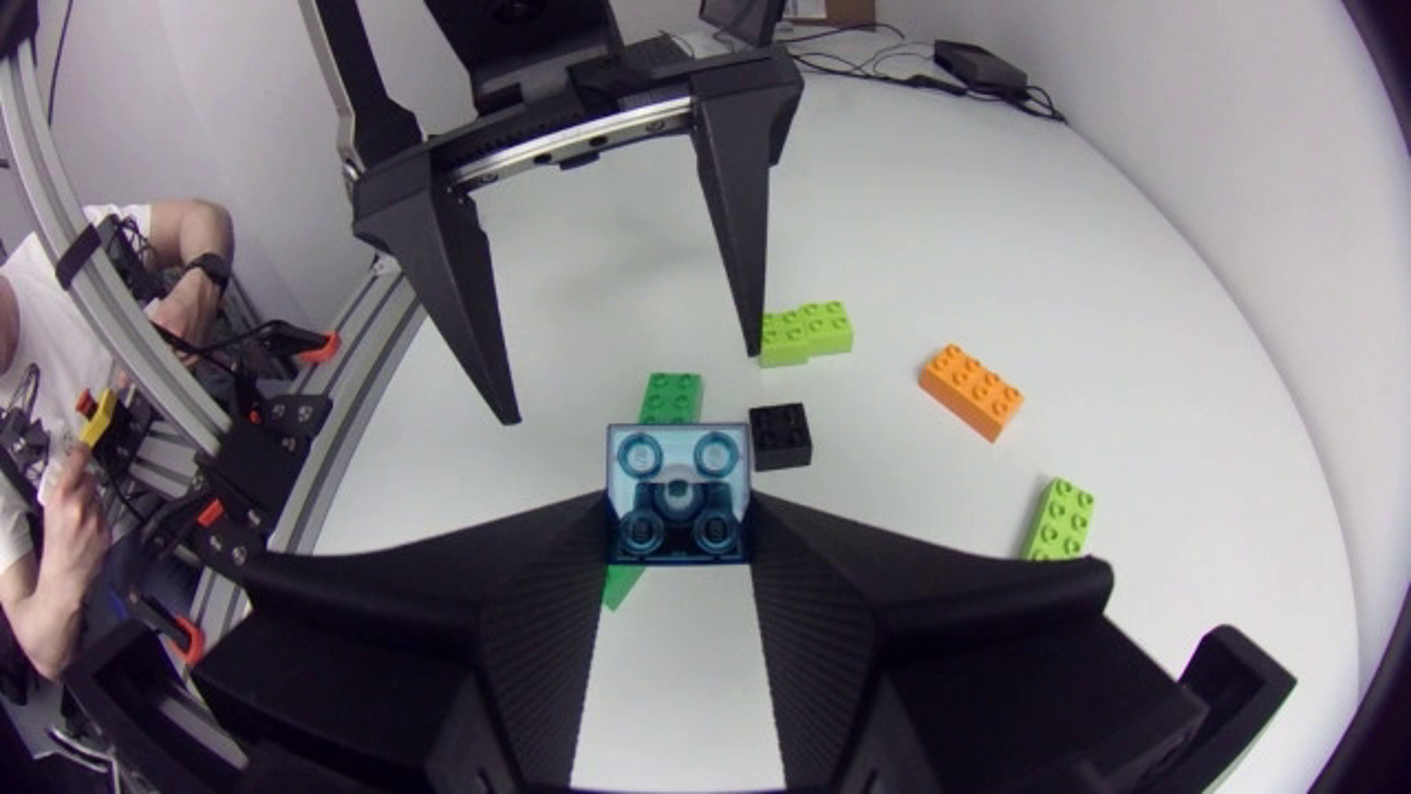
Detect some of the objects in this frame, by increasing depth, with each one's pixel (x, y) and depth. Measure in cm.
lime green toy brick: [1063, 514], 20.1 cm
lime green toy brick: [620, 578], 22.3 cm
orange toy brick: [977, 395], 26.2 cm
black toy brick: [781, 440], 26.6 cm
lime green toy brick: [669, 398], 29.4 cm
green toy brick: [669, 398], 29.4 cm
green toy brick: [783, 340], 31.5 cm
green toy brick: [830, 329], 31.7 cm
black power adapter: [977, 69], 67.5 cm

